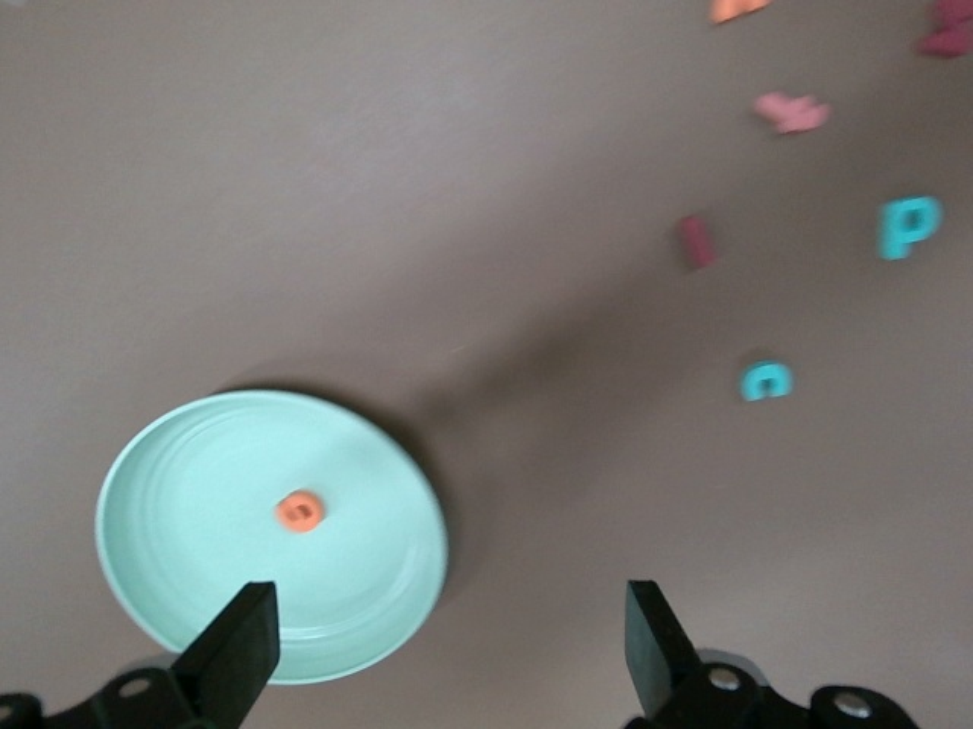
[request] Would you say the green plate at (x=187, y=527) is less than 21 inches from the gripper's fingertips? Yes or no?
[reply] Yes
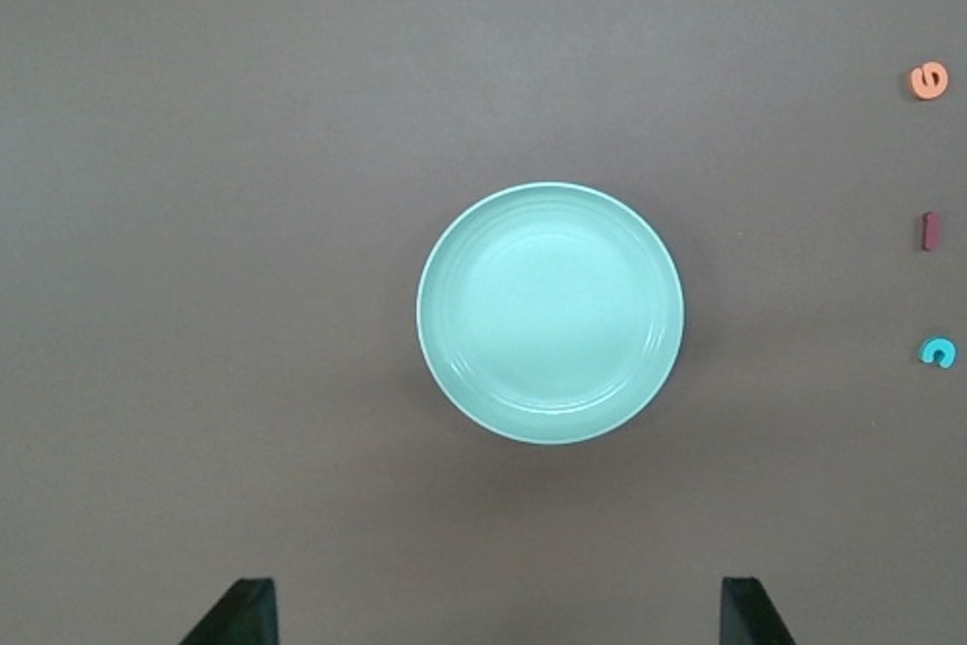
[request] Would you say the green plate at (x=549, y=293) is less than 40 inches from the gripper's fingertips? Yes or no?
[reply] Yes
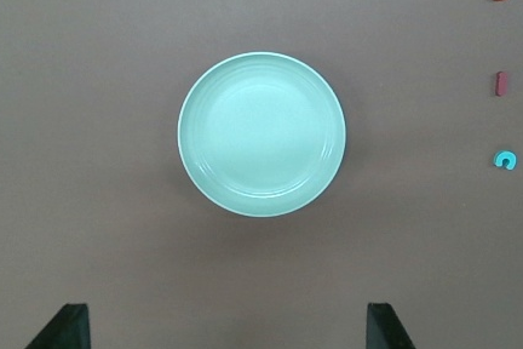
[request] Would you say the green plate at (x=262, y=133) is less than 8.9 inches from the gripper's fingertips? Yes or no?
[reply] No
